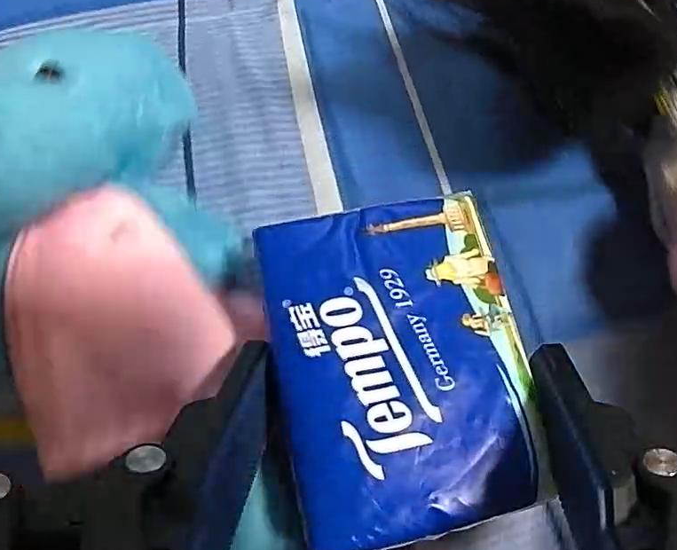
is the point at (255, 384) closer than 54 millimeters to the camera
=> no
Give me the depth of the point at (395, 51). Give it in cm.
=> 18.8
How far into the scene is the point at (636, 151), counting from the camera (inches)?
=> 7.3
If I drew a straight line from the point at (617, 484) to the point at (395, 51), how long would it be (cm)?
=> 16.6
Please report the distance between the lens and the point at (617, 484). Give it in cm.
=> 6.9
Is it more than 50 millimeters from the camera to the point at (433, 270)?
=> yes
